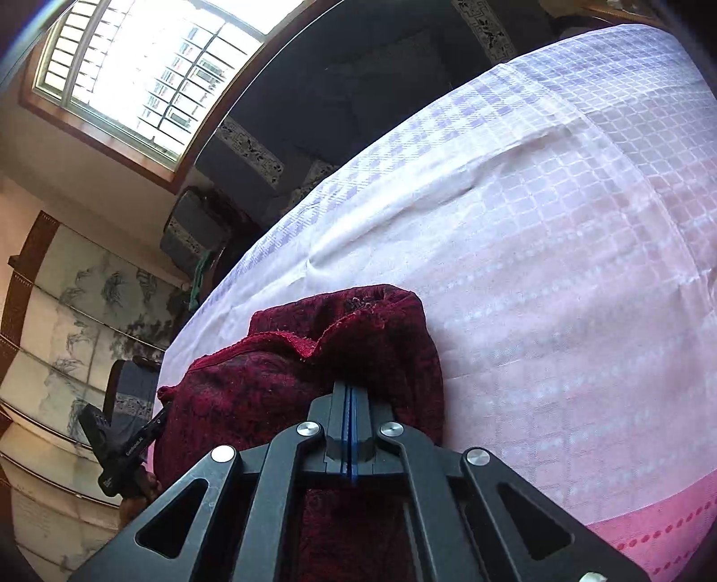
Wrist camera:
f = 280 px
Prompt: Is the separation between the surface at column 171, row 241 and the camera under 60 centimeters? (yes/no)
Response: No.

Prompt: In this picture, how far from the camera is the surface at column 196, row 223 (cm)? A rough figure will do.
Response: 128 centimeters.

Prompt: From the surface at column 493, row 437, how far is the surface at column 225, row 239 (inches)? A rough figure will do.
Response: 59 inches.

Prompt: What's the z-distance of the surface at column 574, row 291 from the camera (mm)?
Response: 90 millimeters.

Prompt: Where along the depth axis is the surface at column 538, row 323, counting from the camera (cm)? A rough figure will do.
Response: 10 centimeters.

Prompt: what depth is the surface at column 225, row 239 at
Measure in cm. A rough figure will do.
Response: 132 centimeters.

